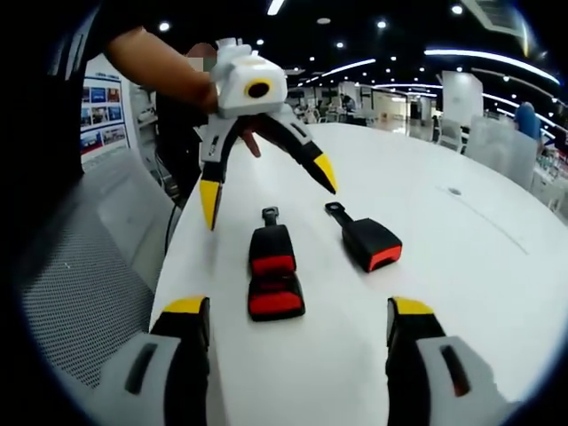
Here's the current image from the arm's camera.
what is distance of the spot at (208, 290) to the camera
7.4in
Estimate the real-world distance between the spot at (208, 290) and the spot at (297, 91).
269.8in
Report the depth value at the spot at (368, 238).
7.7in
between the spot at (297, 91) and the spot at (275, 92) which is further from camera
the spot at (297, 91)
